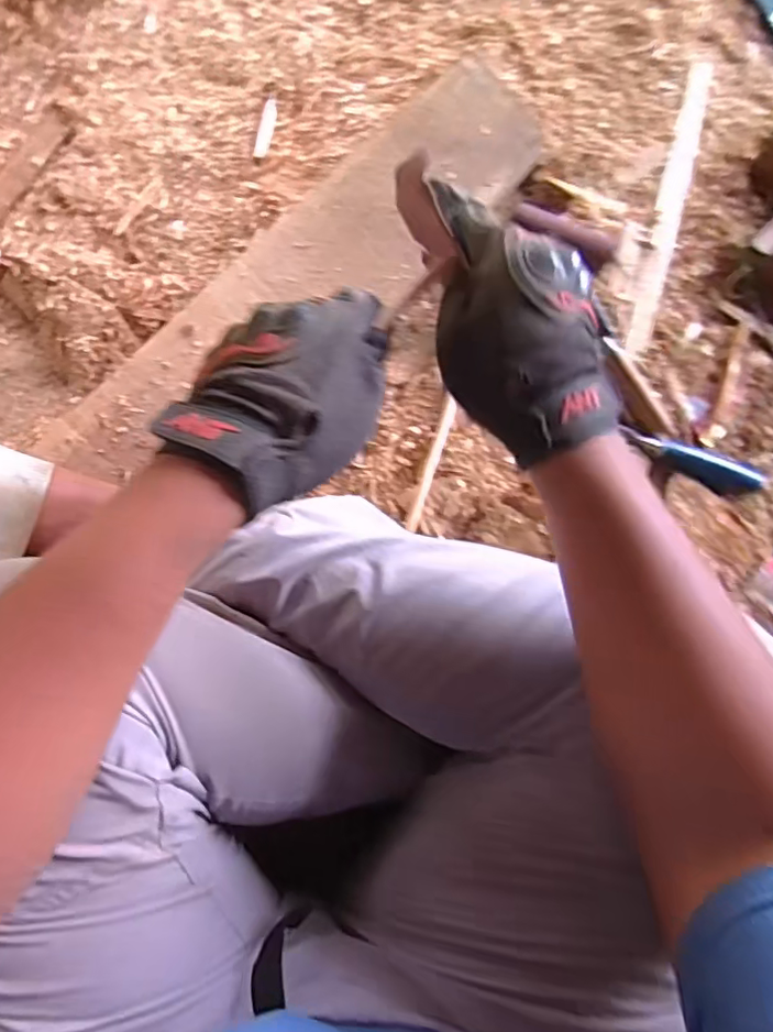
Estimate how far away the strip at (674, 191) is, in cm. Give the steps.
Edges: (705, 61), (632, 355)
Physical size ≈ 30.7 cm
Size in the image = √((705 - 632)² + (355 - 61)²) = 303 px
Focal length ≈ 620 px
Distance from the camera = focal length · physical size / size in the image = 620 · 30.7 / 303 = 62.8 cm
